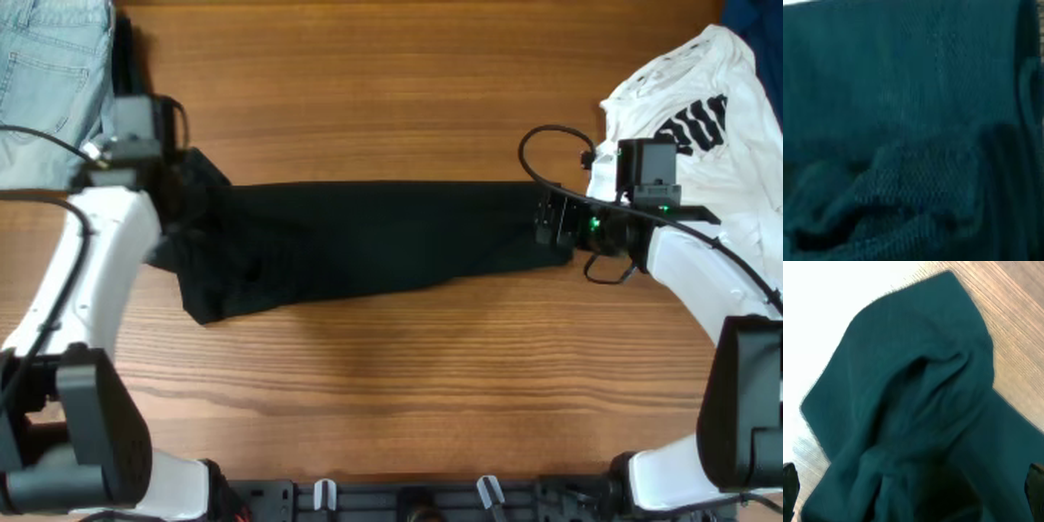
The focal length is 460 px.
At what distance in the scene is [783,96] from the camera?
0.139 m

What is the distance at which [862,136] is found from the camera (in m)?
0.127

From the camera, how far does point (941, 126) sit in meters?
0.113

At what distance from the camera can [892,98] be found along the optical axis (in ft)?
0.395

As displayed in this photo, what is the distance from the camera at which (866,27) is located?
0.122 m

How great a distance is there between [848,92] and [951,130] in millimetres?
34

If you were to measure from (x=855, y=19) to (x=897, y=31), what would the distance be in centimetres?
1.4

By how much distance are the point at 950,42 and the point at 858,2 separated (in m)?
0.032

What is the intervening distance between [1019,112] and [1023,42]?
0.016 m

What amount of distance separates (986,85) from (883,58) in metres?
0.029

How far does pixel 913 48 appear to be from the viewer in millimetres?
115

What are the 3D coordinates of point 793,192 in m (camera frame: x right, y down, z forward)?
(-0.034, 0.018, 0.135)

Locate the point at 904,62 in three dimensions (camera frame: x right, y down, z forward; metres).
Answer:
(-0.002, -0.017, 0.117)

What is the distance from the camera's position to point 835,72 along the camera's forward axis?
0.423ft

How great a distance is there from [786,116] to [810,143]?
11mm

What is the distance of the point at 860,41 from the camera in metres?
0.123

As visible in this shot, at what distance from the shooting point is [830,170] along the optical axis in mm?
130

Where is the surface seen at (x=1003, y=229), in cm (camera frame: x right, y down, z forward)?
(2.1, 2.3, 10.4)
